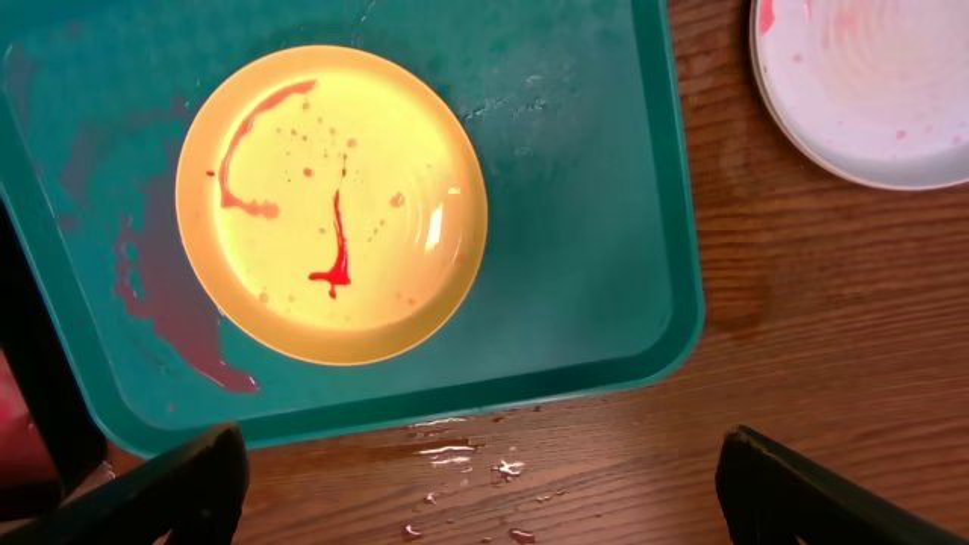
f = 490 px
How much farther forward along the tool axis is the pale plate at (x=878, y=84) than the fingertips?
21.4 centimetres
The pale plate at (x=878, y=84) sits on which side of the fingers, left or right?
right
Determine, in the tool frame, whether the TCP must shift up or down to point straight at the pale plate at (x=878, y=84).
up
